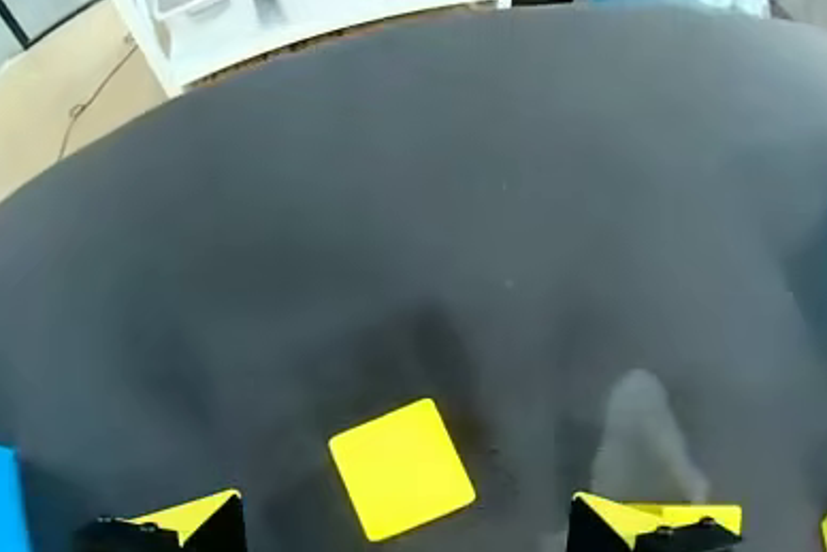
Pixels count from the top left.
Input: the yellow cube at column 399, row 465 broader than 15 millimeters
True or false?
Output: true
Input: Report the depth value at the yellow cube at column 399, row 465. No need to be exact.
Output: 112 millimeters
